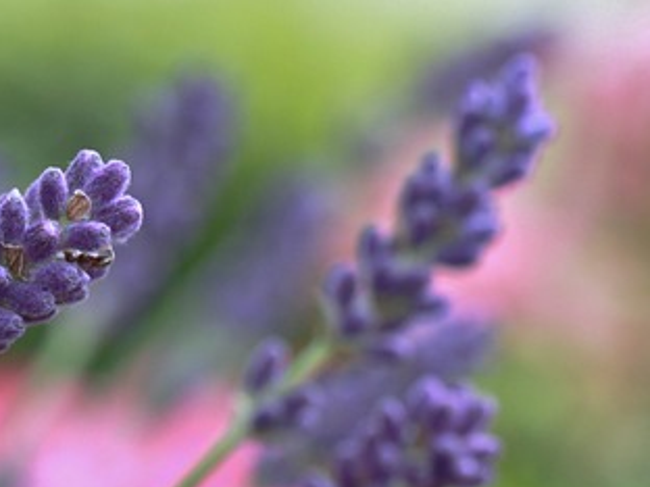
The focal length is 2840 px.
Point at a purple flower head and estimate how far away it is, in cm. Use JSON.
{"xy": [440, 211], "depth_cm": 33.1}
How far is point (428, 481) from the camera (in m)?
0.33
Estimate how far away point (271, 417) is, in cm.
33.4
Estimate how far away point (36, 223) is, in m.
0.27
